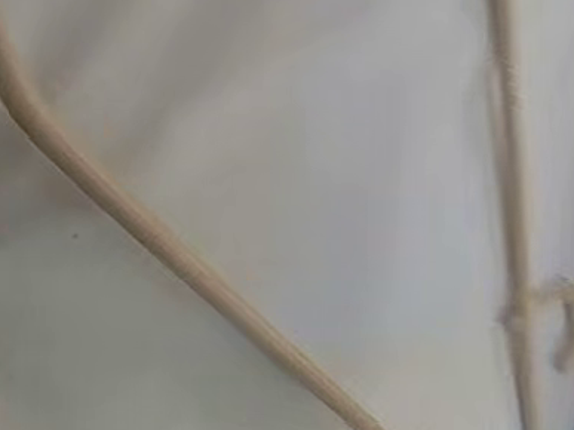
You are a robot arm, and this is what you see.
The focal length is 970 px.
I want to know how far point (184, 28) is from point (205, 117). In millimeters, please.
12mm
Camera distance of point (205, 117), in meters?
0.128m
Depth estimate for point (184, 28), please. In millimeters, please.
122mm
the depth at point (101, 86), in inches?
4.5in
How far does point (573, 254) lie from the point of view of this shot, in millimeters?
235mm
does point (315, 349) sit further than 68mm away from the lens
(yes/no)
Yes
